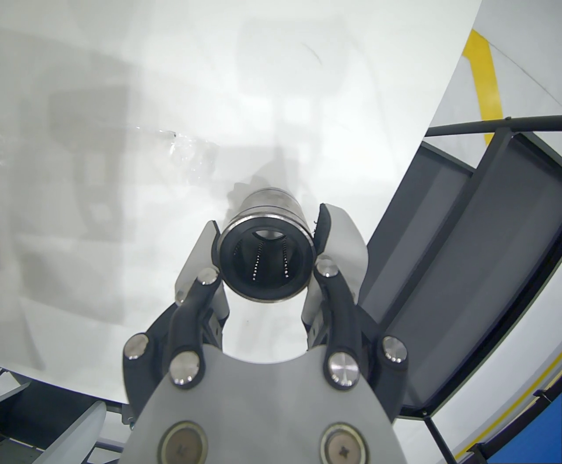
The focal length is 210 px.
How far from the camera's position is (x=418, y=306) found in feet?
1.583

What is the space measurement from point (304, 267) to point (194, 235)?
108 millimetres

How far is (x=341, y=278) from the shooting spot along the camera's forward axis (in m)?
0.084

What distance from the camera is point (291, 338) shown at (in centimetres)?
22.3

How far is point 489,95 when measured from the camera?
26.41 inches

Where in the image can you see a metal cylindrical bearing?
(268,255)

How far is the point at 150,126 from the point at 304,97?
10.8 cm

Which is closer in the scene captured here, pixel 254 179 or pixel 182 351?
pixel 182 351

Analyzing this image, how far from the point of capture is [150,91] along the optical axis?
5.29 inches

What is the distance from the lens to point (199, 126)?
0.473 feet

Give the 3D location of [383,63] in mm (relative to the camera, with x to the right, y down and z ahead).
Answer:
(76, -110, 134)

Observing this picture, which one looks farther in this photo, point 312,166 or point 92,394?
point 92,394

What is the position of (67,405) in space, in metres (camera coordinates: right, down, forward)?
(-0.507, 0.452, 0.459)

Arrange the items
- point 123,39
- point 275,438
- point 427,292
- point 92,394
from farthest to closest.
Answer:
point 427,292
point 92,394
point 123,39
point 275,438

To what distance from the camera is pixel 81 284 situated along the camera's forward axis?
0.613 feet

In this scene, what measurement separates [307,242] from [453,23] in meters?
0.187

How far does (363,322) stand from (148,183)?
16.5 centimetres

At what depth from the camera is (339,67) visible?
0.134m

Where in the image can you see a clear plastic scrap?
[188, 152]
